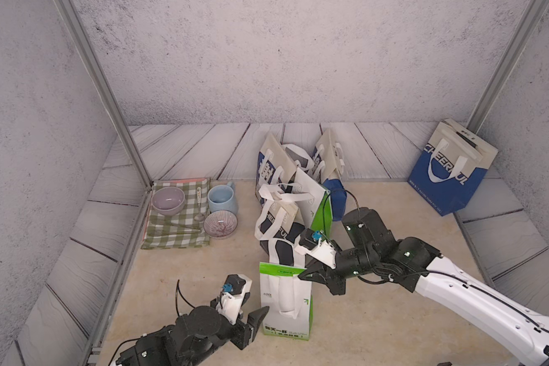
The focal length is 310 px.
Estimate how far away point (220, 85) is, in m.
0.975
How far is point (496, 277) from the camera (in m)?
0.985
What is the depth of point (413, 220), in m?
1.116
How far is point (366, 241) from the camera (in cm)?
57.8
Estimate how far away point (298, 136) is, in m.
1.125
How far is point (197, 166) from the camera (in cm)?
121.4
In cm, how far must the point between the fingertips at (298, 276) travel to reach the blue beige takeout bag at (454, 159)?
66.7
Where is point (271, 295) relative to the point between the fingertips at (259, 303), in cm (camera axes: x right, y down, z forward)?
2.7, -1.7, 0.0
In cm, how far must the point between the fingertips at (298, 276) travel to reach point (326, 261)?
10.6
